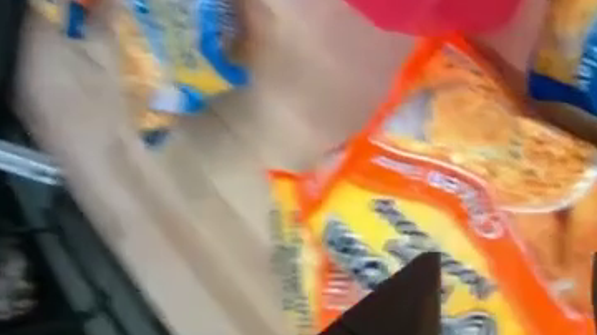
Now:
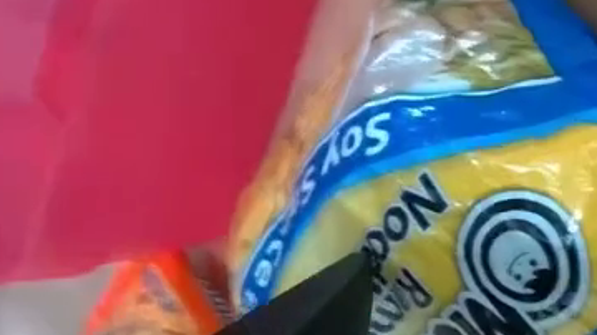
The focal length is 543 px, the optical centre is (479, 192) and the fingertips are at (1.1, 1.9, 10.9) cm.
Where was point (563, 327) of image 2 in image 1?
out of view
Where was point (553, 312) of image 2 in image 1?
out of view
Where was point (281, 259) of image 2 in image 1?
out of view
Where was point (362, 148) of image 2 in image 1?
out of view
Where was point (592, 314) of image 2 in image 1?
out of view
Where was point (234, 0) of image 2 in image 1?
out of view
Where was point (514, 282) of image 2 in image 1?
out of view
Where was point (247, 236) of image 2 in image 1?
[585, 9]
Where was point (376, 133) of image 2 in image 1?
out of view
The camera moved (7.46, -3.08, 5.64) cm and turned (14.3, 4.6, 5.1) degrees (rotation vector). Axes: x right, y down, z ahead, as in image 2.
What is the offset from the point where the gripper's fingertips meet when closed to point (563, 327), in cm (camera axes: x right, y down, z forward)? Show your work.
Same point in image 1: out of view, so can't triangulate
Depth ~ 9.2 cm
Right of the camera = (x - centre x) * depth / focal length = (563 - 479) * 9.2 / 543 = 1.4 cm
Down from the camera = (y - centre y) * depth / focal length = (327 - 192) * 9.2 / 543 = 2.3 cm
Offset = (right, down, depth) - fingertips = (1.4, 2.3, 9.2) - (1.1, 1.9, 10.9) = (0.3, 0.4, -1.7) cm
Would the fingertips close on that exact spot? yes
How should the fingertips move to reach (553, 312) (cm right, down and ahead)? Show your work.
Same point in image 1: out of view, so can't triangulate
Depth ~ 9.2 cm
Right of the camera = (x - centre x) * depth / focal length = (553 - 479) * 9.2 / 543 = 1.3 cm
Down from the camera = (y - centre y) * depth / focal length = (312 - 192) * 9.2 / 543 = 2.0 cm
Offset = (right, down, depth) - fingertips = (1.3, 2.0, 9.2) - (1.1, 1.9, 10.9) = (0.2, 0.1, -1.7) cm
Would the fingertips close on that exact spot? yes
